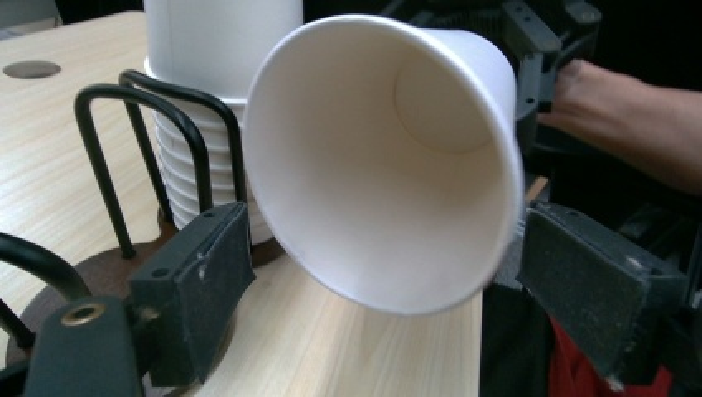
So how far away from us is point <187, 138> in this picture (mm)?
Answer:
Roughly 154 mm
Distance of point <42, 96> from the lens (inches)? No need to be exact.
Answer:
Roughly 14 in
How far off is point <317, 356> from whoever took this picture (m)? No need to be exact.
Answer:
Roughly 0.22 m
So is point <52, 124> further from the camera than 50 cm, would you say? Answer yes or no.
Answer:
No
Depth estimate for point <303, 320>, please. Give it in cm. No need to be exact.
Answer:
Roughly 23 cm
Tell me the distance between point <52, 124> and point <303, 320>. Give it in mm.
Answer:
Roughly 308 mm
